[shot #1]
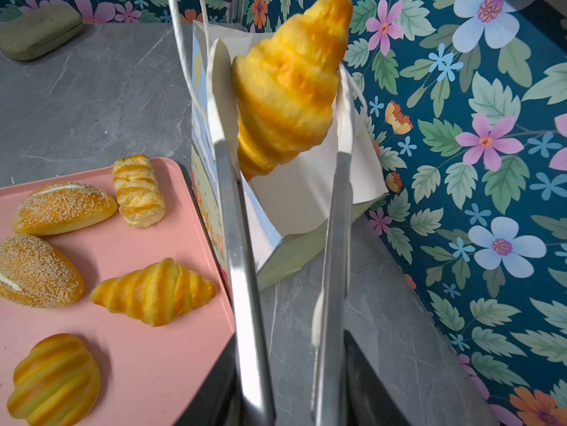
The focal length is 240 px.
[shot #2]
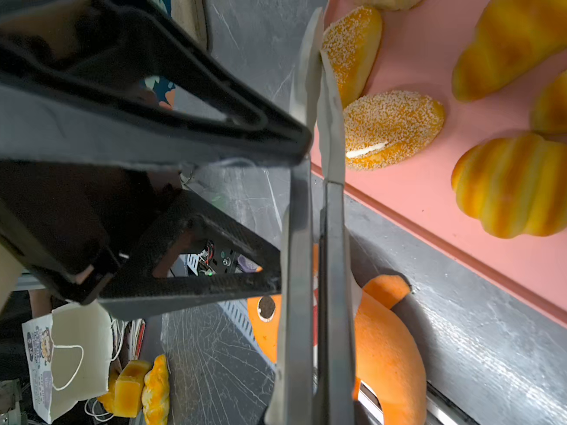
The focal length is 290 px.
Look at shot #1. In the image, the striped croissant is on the left.
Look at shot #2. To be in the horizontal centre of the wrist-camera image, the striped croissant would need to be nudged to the left.
